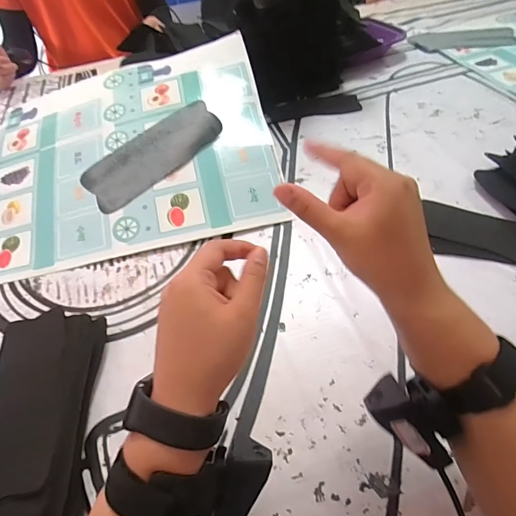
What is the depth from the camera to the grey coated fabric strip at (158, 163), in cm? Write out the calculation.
Opposite edges: (94, 197), (215, 115)
Real size across the view ≈ 23.2 cm
Size in pixels = √((215 − 94)² + (197 − 115)²) = 146 px
Focal length ≈ 370 px
Distance = focal length × real size / size in pixels = 370 × 23.2 / 146 = 58.8 cm
